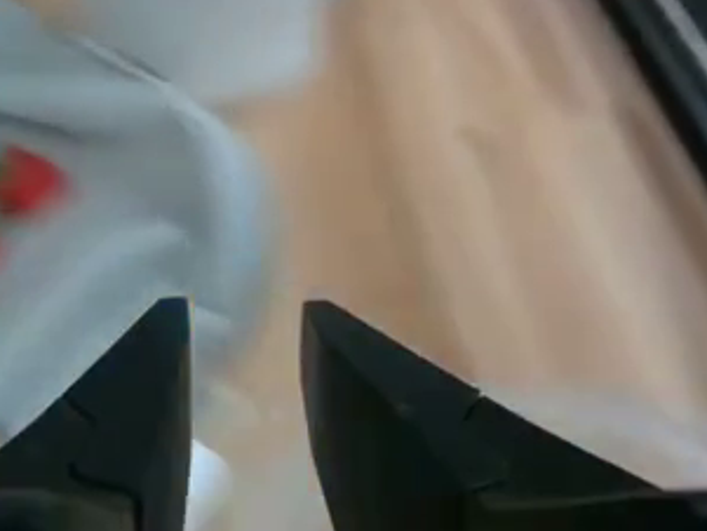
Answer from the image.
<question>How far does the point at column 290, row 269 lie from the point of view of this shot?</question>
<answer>Roughly 0.325 m.</answer>
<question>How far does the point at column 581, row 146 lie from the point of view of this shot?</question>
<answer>Roughly 0.381 m.</answer>
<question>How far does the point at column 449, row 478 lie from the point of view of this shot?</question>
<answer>Roughly 0.065 m.</answer>
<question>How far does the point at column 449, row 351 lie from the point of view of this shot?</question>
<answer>Roughly 0.313 m.</answer>
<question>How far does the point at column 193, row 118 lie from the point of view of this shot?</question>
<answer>Roughly 0.316 m.</answer>
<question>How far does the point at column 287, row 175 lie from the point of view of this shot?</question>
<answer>Roughly 0.354 m.</answer>
